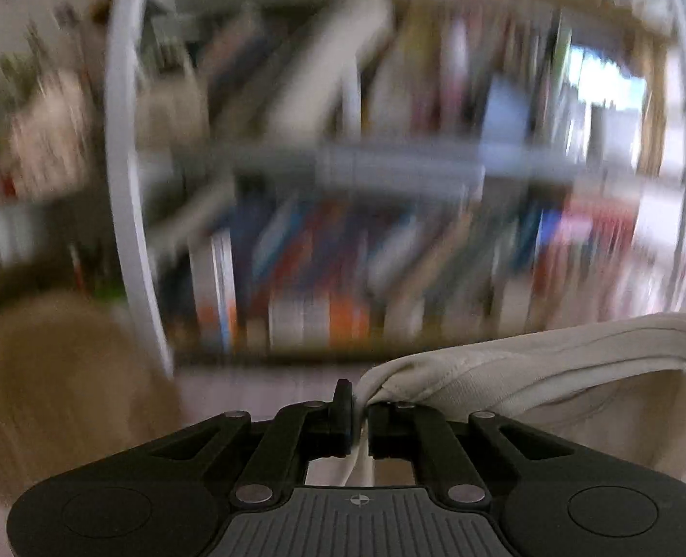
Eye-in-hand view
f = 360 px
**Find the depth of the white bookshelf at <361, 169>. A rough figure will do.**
approx. 17 inches

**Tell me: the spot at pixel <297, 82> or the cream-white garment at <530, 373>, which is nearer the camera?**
the cream-white garment at <530, 373>

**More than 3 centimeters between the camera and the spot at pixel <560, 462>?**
yes

